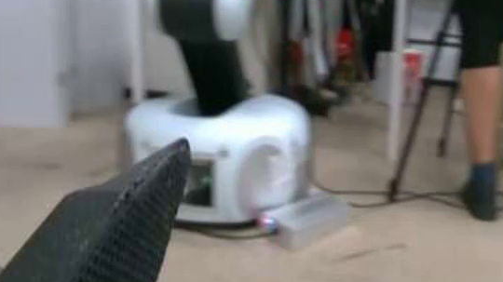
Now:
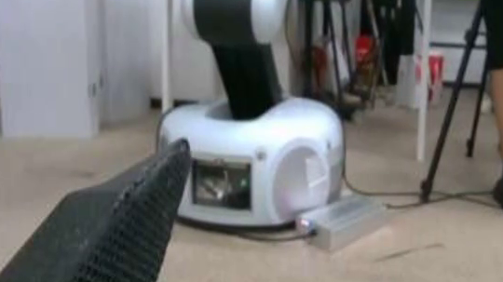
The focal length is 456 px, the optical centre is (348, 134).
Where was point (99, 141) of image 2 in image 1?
[67, 131]
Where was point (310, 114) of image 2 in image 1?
[276, 112]
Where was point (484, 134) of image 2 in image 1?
[456, 133]
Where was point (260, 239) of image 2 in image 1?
[221, 237]
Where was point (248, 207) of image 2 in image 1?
[209, 204]
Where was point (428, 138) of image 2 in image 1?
[401, 136]
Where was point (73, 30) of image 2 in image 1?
[41, 17]
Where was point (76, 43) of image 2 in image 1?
[45, 31]
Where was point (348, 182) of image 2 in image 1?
[316, 180]
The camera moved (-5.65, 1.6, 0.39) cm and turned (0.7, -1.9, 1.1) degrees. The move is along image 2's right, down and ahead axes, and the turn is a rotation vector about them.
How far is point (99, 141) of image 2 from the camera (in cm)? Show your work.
In image 1: (67, 131)
Lens distortion: small
With the camera's turn undone = (67, 131) rotated by (-0.7, 1.9, -1.1) degrees = (87, 142)
Shift in x = 87 - 99 = -12 px
Pixels from centre = 87 - 348 = -261 px
Depth = (focal length × move right - pixels from centre × move ahead) / shift = (456 × (-5.65) - (-261) × 0.39) / (-12) = (-2576.4 - (-101.79)) / (-12) = -2474.61 / (-12) = 206.2 cm
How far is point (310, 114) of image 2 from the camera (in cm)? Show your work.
In image 1: (276, 112)
Lens distortion: small, but non-square pixels can throw off triangulation
Depth ≈ 136.2 cm
